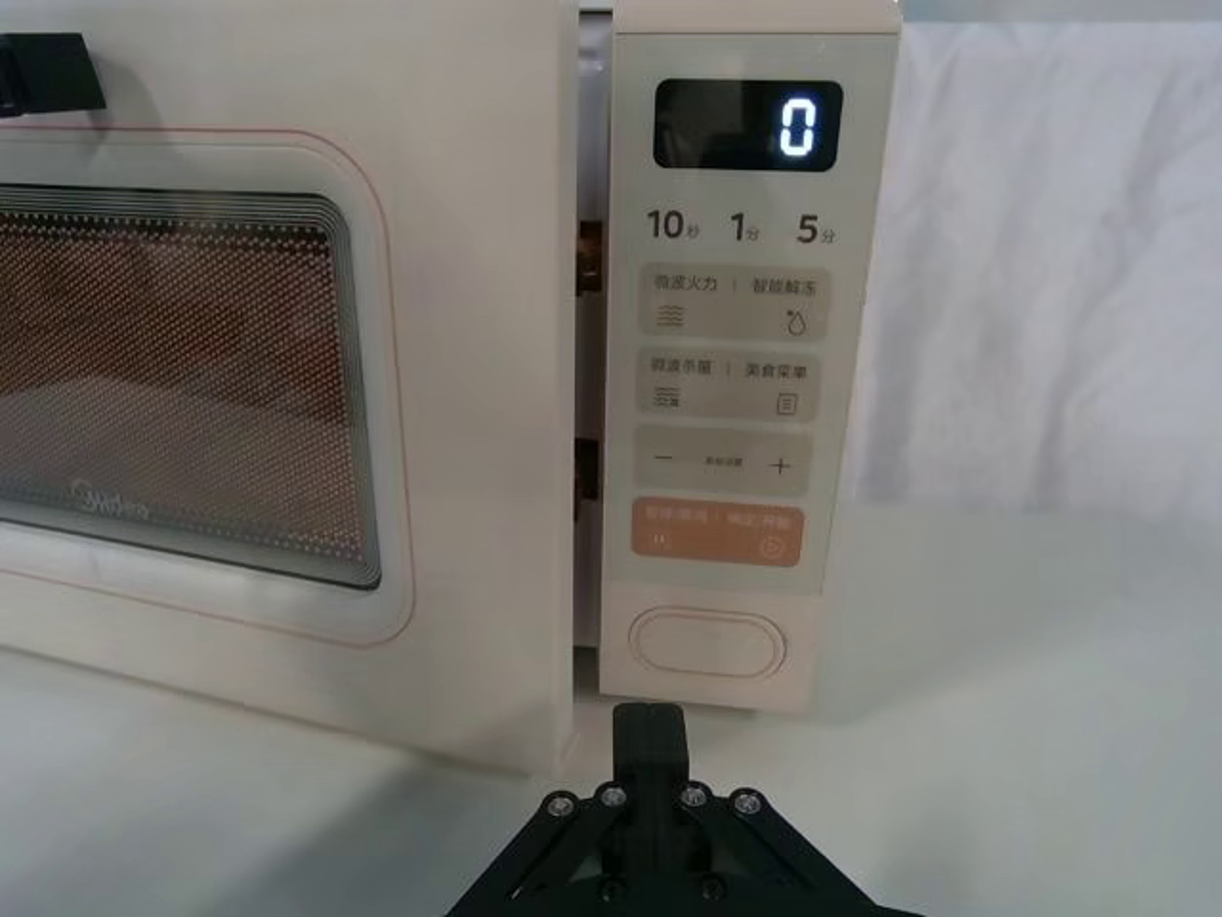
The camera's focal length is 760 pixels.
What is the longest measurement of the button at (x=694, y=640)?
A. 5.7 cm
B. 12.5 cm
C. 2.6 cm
A
